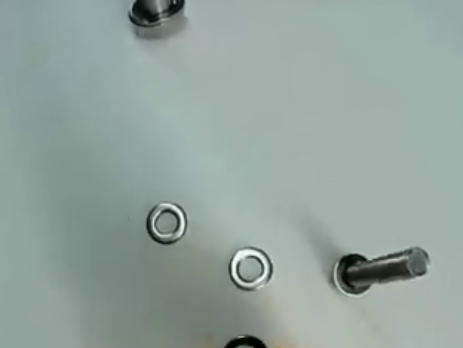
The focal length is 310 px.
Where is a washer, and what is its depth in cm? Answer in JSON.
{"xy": [247, 253], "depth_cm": 14.4}
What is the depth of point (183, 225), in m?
0.147
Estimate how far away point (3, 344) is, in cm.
13.0
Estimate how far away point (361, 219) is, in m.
0.148
